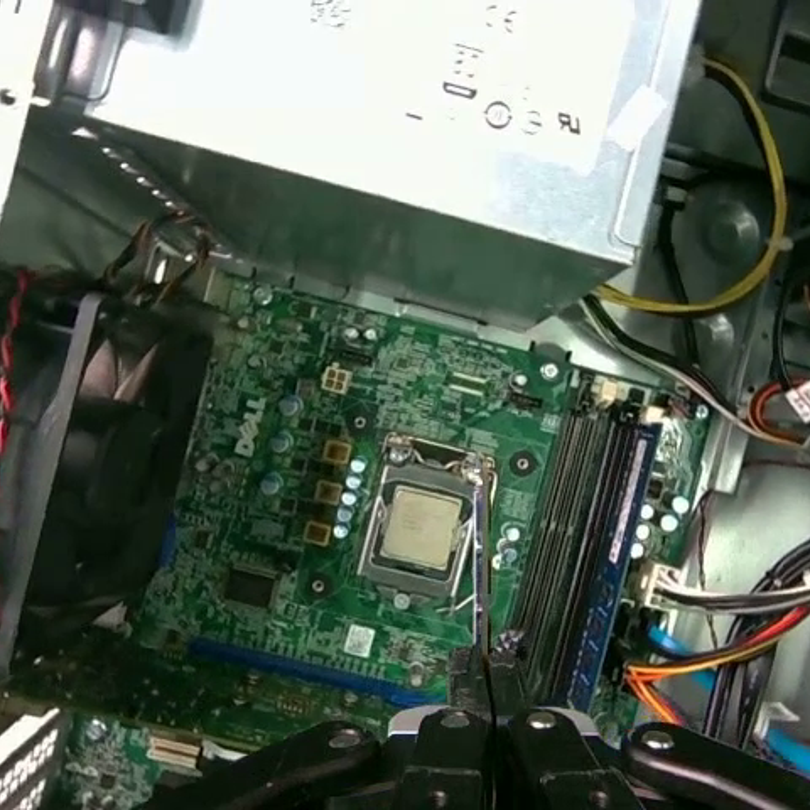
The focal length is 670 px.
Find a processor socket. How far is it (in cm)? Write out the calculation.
Position in the image: (417, 539)
Edge pixels: (403, 591), (440, 443)
Size in the image = √((440 - 403)² + (591 - 443)²) = 153 px
Real size ≈ 6.7 cm
Distance = focal length × real size / size in the image = 670 × 6.7 / 153 = 29.3 cm
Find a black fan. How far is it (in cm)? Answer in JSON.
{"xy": [105, 372], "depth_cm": 18.4}
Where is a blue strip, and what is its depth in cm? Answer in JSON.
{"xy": [206, 648], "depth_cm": 28.7}
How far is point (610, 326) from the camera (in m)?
0.294
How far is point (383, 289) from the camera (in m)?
0.289
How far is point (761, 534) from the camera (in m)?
0.325
